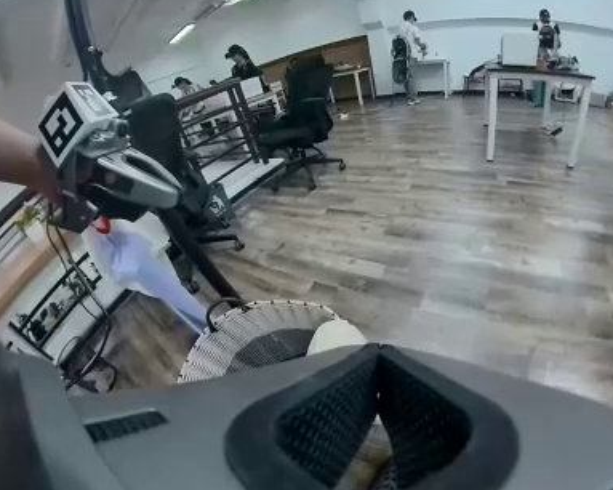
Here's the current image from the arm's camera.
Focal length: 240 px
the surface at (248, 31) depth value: 16 ft
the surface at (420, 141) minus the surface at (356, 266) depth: 3 ft
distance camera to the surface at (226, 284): 3 ft
